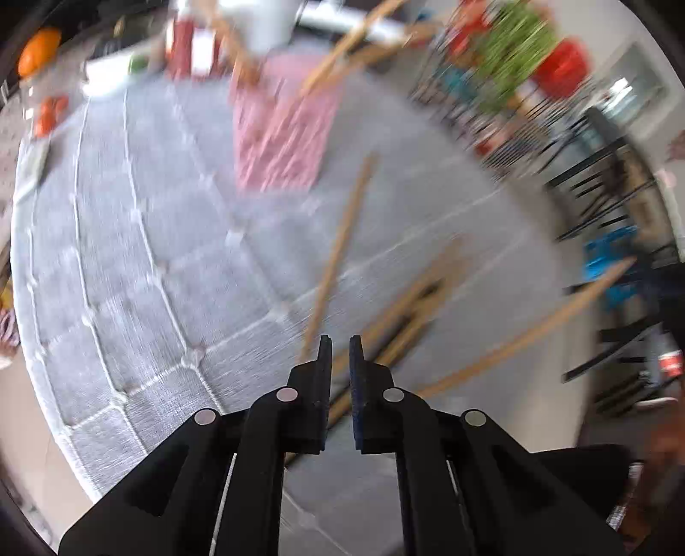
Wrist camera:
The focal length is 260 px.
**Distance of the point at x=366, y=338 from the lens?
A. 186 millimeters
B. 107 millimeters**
A

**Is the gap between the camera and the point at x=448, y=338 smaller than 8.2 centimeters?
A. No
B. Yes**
A

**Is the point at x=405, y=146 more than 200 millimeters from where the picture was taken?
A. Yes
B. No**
A

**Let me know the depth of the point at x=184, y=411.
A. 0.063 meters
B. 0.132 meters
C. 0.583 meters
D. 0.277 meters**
B

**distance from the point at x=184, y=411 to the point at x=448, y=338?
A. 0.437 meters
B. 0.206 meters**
B

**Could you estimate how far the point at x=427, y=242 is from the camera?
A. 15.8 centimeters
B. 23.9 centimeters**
B

